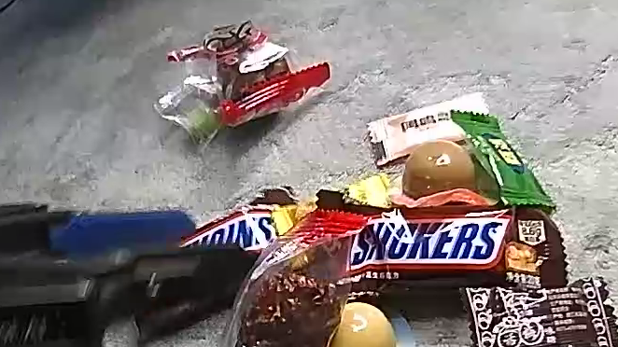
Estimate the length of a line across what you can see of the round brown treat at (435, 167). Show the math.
Real size ≈ 2.5 cm
Edge pixels: (403, 174), (472, 161)
Size in pixels = √((472 − 403)² + (174 − 161)²) = 70 px
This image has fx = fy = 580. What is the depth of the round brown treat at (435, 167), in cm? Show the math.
Distance = focal length × real size / size in pixels = 580 × 2.5 / 70 = 20.7 cm
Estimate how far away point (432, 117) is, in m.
0.228
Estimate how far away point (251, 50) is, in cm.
24.5
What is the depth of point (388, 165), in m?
0.228
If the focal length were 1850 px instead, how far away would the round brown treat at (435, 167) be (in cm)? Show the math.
Distance = focal length × real size / size in pixels = 1850 × 2.5 / 70 = 66.1 cm
